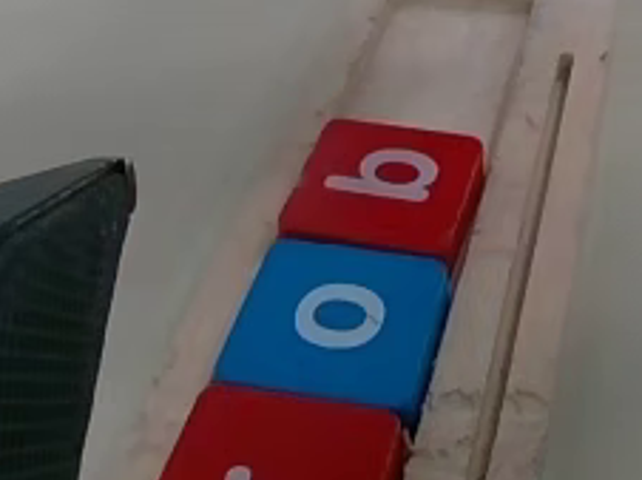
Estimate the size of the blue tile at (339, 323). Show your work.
Physical size ≈ 3.2 cm
Edge pixels: (244, 300), (435, 346)
Size in the image = sqrt((435 - 244)^2 + (346 - 300)^2) = 196 px
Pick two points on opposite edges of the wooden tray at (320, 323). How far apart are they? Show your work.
Physical size ≈ 6.3 cm
Edge pixels: (193, 300), (554, 366)
Size in the image = sqrt((554 - 193)^2 + (366 - 300)^2) = 367 px
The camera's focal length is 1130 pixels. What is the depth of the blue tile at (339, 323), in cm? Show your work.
Distance = focal length * physical size / size in the image = 1130 * 3.2 / 196 = 18.4 cm
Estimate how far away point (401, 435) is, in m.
0.168
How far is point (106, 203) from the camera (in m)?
0.095
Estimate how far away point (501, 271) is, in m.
0.204
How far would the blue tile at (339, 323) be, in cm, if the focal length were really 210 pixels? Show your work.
Distance = focal length * physical size / size in the image = 210 * 3.2 / 196 = 3.4 cm
